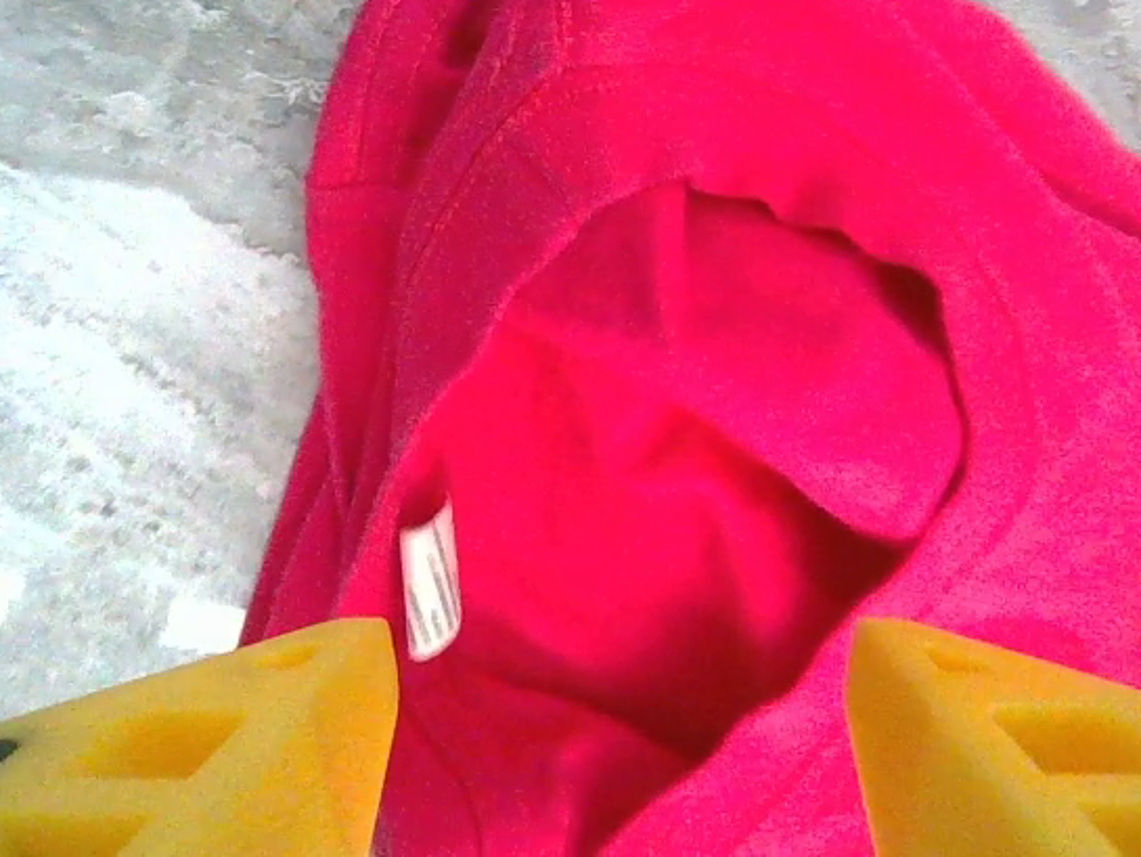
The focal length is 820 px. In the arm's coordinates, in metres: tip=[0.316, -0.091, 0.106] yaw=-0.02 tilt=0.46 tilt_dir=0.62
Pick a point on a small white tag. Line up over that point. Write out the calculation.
Small white tag: pixel (428, 589)
Going straight down, the gripper lands at: (477, 471)
Offset right in the picture ≈ -0.013 m
Offset up in the picture ≈ -0.018 m
Picture right, in the arm's axes = (cos(yaw), sin(yaw)) = (cos(-0.02), sin(-0.02)) = (1.000, -0.020)
Picture up, in the arm's axes = (-sin(yaw), cos(yaw)) = (0.020, 1.000)
Move = offset right × picture right + offset up × picture up = -0.013 × (1.000, -0.020) + (-0.018) × (0.020, 1.000) = (-0.013, -0.018) m
Goal = tip + move = (0.316, -0.091) + (-0.013, -0.018) = (0.303, -0.109) m
Distance to move = √((-0.013)² + (-0.018)²) = 0.022 m
Lined up to begin with (within 0.02 m)? 0.022 ≥ 0.02, so no
